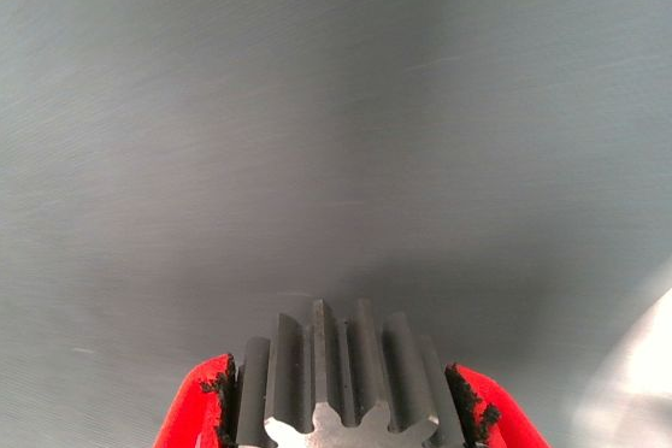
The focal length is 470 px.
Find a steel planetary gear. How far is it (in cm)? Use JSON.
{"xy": [349, 437], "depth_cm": 7.3}
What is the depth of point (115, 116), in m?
0.085
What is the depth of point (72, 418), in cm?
12.3
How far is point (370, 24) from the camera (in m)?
0.077
